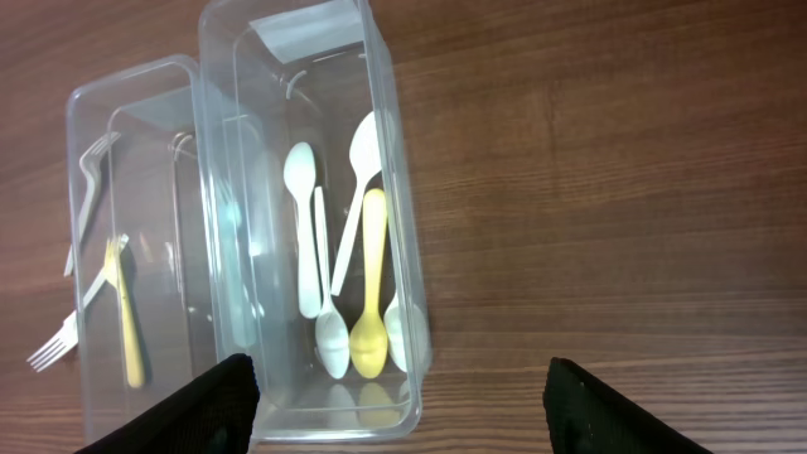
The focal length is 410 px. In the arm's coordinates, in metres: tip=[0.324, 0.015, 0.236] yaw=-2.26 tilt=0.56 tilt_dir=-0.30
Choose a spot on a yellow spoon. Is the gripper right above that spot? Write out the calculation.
Yellow spoon: pixel (368, 334)
Spot straight below the gripper: (471, 292)
Offset right in the image ~ -0.084 m
Offset up in the image ~ -0.036 m
Image right, in the arm's axes = (cos(yaw), sin(yaw)) = (cos(-2.26), sin(-2.26)) = (-0.636, -0.772)
Image up, in the arm's axes = (-sin(yaw), cos(yaw)) = (0.772, -0.636)
Move = offset right * image right + offset up * image up = -0.084 * (-0.636, -0.772) + (-0.036) * (0.772, -0.636) = (0.026, 0.088) m
Goal = tip + move = (0.324, 0.015) + (0.026, 0.088) = (0.350, 0.103) m
Length of the move = sqrt(0.026**2 + 0.088**2) = 0.092 m
Lined up (within 0.02 m)? 0.092 >= 0.02, so no
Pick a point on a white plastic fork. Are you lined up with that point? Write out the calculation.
White plastic fork: pixel (93, 155)
Spot straight below the gripper: (471, 292)
Offset right in the image ~ -0.317 m
Offset up in the image ~ 0.114 m
Image right, in the arm's axes = (cos(yaw), sin(yaw)) = (cos(-2.26), sin(-2.26)) = (-0.636, -0.772)
Image up, in the arm's axes = (-sin(yaw), cos(yaw)) = (0.772, -0.636)
Move = offset right * image right + offset up * image up = -0.317 * (-0.636, -0.772) + 0.114 * (0.772, -0.636) = (0.290, 0.172) m
Goal = tip + move = (0.324, 0.015) + (0.290, 0.172) = (0.614, 0.187) m
Length of the move = sqrt(0.290**2 + 0.172**2) = 0.337 m
Lined up (within 0.02 m)? 0.337 >= 0.02, so no
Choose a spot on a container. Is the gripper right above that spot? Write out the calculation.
Container: pixel (293, 80)
Spot straight below the gripper: (471, 292)
Offset right in the image ~ -0.168 m
Offset up in the image ~ 0.198 m
Image right, in the arm's axes = (cos(yaw), sin(yaw)) = (cos(-2.26), sin(-2.26)) = (-0.636, -0.772)
Image up, in the arm's axes = (-sin(yaw), cos(yaw)) = (0.772, -0.636)
Move = offset right * image right + offset up * image up = -0.168 * (-0.636, -0.772) + 0.198 * (0.772, -0.636) = (0.260, 0.004) m
Goal = tip + move = (0.324, 0.015) + (0.260, 0.004) = (0.584, 0.019) m
Length of the move = sqrt(0.260**2 + 0.004**2) = 0.260 m
Lined up (within 0.02 m)? 0.260 >= 0.02, so no
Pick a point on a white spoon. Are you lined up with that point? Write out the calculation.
White spoon: pixel (300, 168)
Spot straight below the gripper: (471, 292)
Offset right in the image ~ -0.154 m
Offset up in the image ~ 0.109 m
Image right, in the arm's axes = (cos(yaw), sin(yaw)) = (cos(-2.26), sin(-2.26)) = (-0.636, -0.772)
Image up, in the arm's axes = (-sin(yaw), cos(yaw)) = (0.772, -0.636)
Move = offset right * image right + offset up * image up = -0.154 * (-0.636, -0.772) + 0.109 * (0.772, -0.636) = (0.182, 0.050) m
Goal = tip + move = (0.324, 0.015) + (0.182, 0.050) = (0.506, 0.065) m
Length of the move = sqrt(0.182**2 + 0.050**2) = 0.189 m
Lined up (within 0.02 m)? 0.189 >= 0.02, so no
